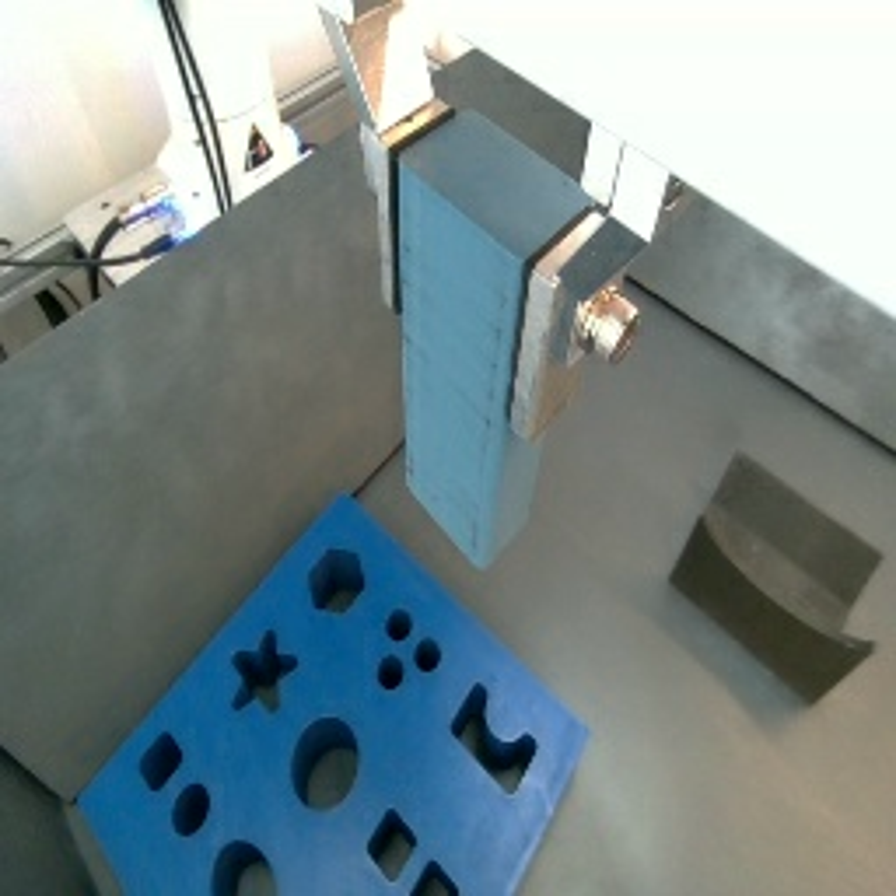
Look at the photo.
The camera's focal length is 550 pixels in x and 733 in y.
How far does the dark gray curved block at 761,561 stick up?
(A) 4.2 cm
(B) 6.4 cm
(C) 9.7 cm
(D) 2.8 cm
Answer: (B)
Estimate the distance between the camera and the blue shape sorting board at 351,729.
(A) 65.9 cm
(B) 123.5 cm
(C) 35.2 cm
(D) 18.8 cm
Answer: (C)
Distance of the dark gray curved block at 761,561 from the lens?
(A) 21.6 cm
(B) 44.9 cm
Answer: (B)
